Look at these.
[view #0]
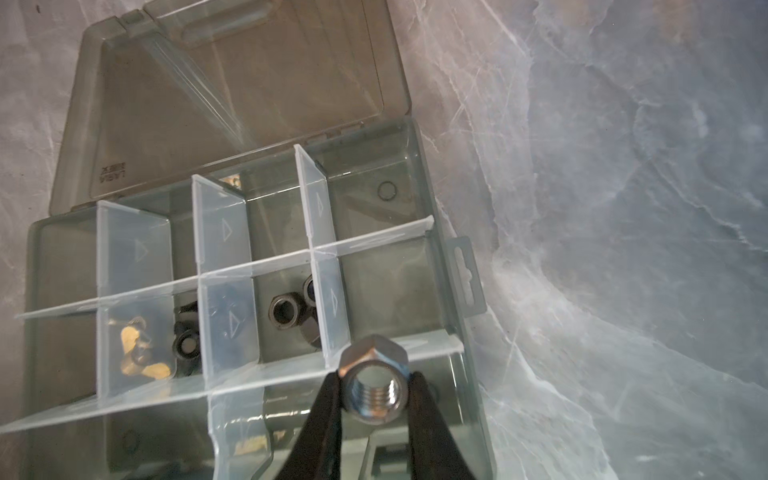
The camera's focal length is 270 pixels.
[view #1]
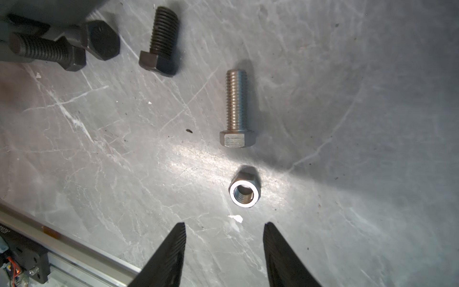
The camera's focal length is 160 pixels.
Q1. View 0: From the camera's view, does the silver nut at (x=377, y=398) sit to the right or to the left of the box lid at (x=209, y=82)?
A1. Right

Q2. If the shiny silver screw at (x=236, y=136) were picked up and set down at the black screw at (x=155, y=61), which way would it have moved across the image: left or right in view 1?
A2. Left

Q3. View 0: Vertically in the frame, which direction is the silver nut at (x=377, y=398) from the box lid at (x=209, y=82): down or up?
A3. Down

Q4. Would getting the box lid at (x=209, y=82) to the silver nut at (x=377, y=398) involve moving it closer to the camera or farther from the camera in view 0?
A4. Closer

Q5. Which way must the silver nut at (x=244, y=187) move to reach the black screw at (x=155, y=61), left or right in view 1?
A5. Left

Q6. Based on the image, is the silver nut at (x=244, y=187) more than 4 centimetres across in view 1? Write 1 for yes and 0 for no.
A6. 0

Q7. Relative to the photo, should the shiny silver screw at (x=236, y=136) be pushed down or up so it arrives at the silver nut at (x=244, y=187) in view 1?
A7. Down

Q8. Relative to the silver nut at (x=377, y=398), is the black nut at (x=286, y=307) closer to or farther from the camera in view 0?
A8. Farther

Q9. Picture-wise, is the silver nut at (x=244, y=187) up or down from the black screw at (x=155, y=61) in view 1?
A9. Down

